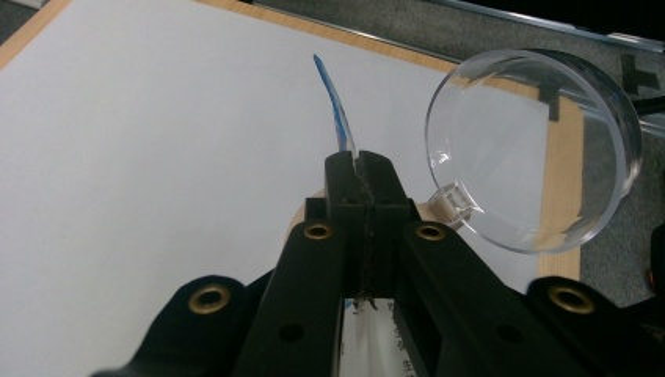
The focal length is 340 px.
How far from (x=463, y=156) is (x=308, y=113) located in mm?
186

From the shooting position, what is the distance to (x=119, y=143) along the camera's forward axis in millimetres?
292

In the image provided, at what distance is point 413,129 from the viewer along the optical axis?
12.30 inches

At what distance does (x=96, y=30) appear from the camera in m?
0.35

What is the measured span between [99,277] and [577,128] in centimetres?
43.3

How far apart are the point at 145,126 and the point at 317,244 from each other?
0.938ft

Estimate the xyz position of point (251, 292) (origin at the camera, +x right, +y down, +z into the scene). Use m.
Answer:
(-0.016, 0.021, 0.068)

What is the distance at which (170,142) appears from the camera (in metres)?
0.29

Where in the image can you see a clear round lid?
[532, 148]

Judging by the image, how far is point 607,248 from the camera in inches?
35.99

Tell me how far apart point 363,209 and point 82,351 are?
244 millimetres

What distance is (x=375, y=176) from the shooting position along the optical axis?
0.11 metres

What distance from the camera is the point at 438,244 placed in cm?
7.6

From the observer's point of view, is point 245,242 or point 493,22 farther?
point 493,22

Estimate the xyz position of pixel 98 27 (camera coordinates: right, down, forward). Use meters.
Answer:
(-0.242, -0.166, 0.348)

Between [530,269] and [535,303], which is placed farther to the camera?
[530,269]

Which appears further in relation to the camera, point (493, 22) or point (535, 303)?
point (493, 22)

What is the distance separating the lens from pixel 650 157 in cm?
104.1
